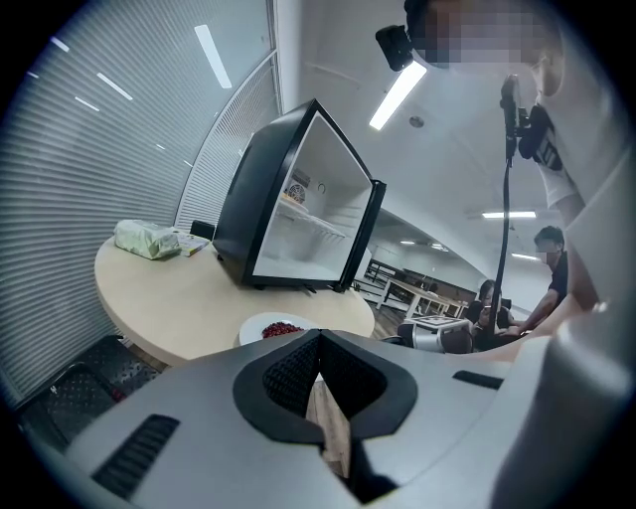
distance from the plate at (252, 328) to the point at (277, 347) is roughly 15 centimeters
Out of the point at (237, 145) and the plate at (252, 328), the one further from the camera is the point at (237, 145).
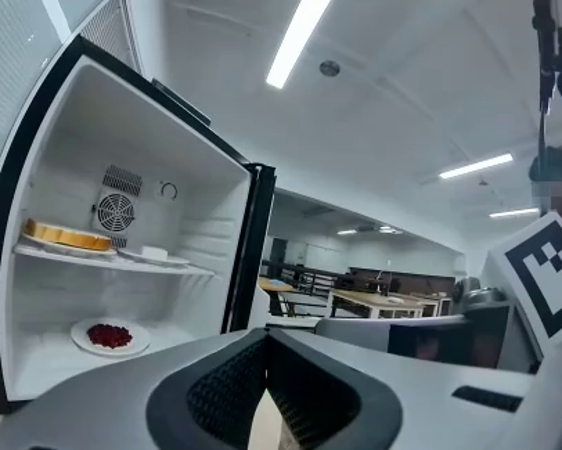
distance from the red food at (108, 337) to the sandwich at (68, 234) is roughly 22 centimeters
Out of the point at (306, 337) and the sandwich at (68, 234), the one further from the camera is the sandwich at (68, 234).
